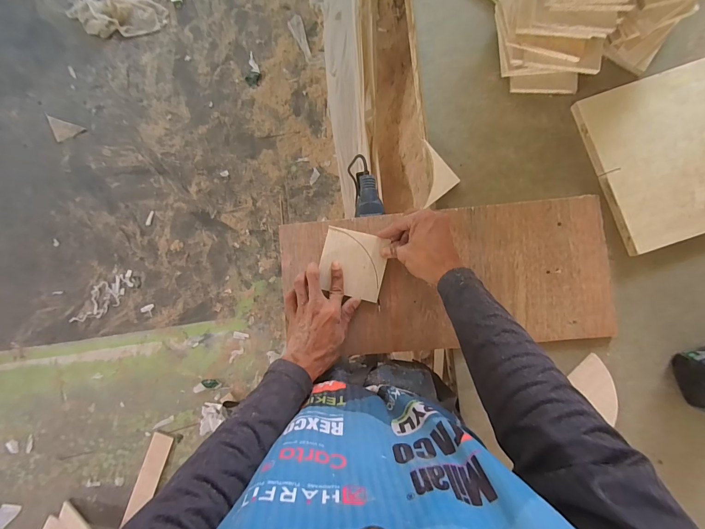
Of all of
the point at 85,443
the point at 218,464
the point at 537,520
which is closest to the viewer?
the point at 537,520

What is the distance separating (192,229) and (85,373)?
2.318 ft

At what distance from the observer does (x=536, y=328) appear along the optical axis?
1.644 ft

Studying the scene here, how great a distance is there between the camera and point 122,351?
1313 millimetres

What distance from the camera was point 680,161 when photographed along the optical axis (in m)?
0.50

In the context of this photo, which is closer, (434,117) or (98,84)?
(434,117)

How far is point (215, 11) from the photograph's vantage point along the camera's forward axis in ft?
4.25

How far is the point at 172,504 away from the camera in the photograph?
31.0cm

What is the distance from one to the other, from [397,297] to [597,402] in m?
0.33

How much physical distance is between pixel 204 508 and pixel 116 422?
132.2cm

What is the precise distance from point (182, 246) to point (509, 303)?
121.7 cm

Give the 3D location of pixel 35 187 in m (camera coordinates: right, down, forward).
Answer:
(-1.221, -0.298, 1.285)

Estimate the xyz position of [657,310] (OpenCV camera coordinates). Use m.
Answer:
(0.458, 0.070, 0.501)

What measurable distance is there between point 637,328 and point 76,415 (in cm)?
175.4

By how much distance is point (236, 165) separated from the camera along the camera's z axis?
1310 mm

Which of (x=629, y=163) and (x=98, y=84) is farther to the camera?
(x=98, y=84)

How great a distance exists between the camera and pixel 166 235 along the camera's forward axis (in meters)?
1.30

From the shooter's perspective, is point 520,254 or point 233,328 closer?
point 520,254

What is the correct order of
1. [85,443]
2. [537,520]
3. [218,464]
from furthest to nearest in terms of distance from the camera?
[85,443], [218,464], [537,520]

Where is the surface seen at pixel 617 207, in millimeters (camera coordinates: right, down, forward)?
(399, -86, 501)

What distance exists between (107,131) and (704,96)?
170.3 cm

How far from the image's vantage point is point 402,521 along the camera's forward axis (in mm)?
258

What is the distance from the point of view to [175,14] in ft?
4.24
